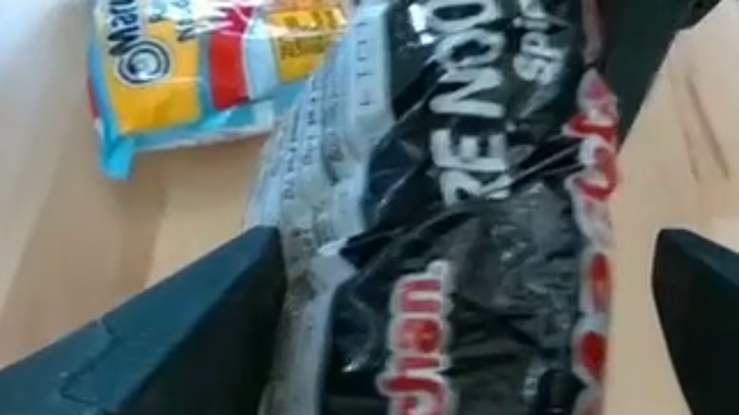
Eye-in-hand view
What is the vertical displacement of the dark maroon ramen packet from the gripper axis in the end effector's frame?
Up 2 cm
